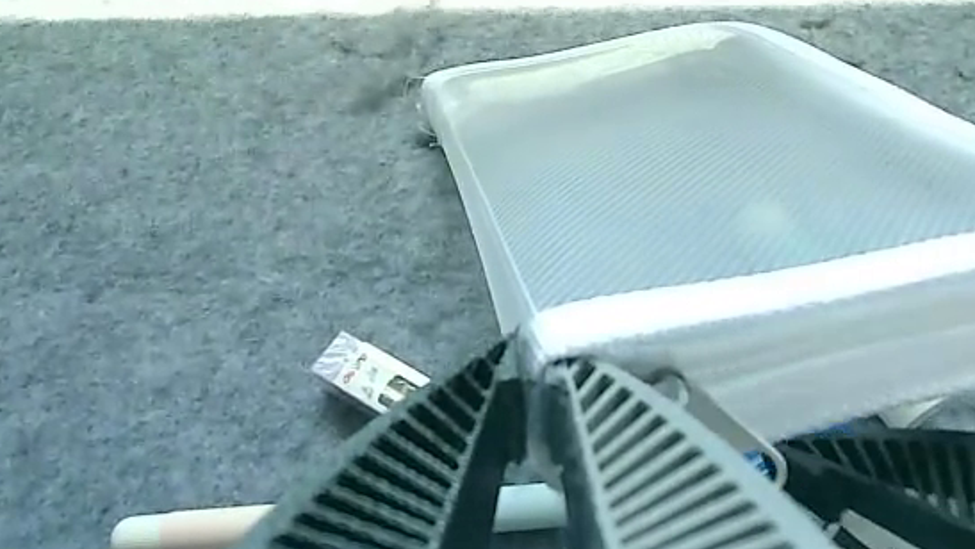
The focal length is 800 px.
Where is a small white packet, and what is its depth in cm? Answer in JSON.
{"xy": [357, 368], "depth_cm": 25.1}
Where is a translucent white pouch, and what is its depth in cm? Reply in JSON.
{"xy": [968, 268], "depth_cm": 13.8}
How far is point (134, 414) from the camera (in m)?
0.263
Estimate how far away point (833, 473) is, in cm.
13.8
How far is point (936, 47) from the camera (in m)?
0.337
